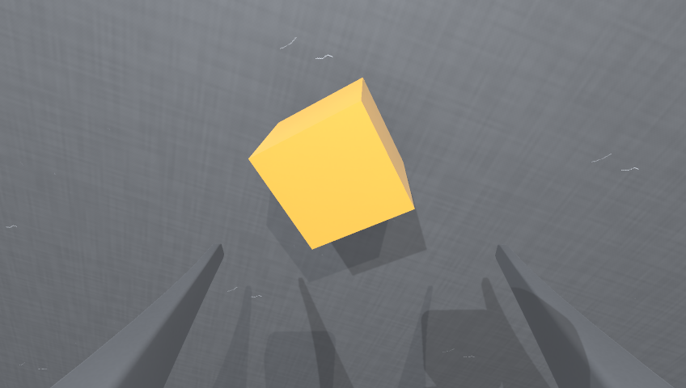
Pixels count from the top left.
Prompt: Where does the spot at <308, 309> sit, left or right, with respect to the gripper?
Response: For the spot at <308, 309>, it's left.

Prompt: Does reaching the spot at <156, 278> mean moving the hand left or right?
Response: Left for the spot at <156, 278>.

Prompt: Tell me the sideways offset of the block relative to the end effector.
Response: Probably 9 mm left.

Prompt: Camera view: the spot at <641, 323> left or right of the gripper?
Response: From what I can see, right.

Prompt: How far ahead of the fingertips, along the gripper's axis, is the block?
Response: 9 mm.

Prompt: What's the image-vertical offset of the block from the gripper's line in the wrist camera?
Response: You need 31 mm up.

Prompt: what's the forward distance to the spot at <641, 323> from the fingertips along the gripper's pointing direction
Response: Roughly 49 mm ahead of the tips.

